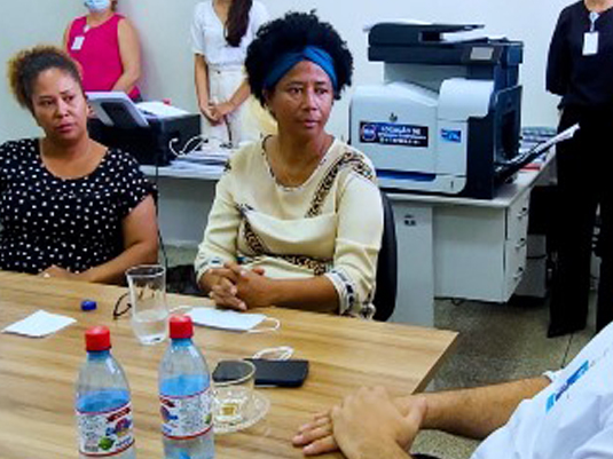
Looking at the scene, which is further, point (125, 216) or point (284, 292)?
point (125, 216)

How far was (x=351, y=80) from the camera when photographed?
2.20 m

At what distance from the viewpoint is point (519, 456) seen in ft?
3.64

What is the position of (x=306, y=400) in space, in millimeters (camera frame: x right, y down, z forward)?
(1, 274, 1326)

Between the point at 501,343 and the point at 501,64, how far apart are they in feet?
3.85

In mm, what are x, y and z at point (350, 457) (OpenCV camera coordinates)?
(61, 317, 1144)

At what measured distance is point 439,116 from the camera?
111 inches

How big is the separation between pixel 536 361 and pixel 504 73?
1.12 m

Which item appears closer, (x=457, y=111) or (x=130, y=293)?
(x=130, y=293)

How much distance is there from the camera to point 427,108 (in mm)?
2848

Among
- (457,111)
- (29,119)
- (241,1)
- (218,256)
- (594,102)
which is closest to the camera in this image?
(218,256)

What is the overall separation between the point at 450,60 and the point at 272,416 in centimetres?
193

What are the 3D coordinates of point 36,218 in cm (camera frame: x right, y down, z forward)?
(-73, -3, 229)

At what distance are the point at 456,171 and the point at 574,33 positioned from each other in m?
1.05

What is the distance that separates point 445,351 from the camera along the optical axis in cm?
151

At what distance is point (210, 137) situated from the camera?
4.29 m

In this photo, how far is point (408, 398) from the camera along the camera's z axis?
1306mm

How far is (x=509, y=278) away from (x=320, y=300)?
1.34m

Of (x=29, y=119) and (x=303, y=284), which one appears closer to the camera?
(x=303, y=284)

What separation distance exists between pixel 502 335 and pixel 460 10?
1702mm

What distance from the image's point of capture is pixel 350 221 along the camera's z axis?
76.9 inches

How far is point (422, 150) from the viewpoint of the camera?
2891mm

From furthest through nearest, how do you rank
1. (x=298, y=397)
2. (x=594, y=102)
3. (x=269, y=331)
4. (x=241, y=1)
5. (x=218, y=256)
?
1. (x=241, y=1)
2. (x=594, y=102)
3. (x=218, y=256)
4. (x=269, y=331)
5. (x=298, y=397)
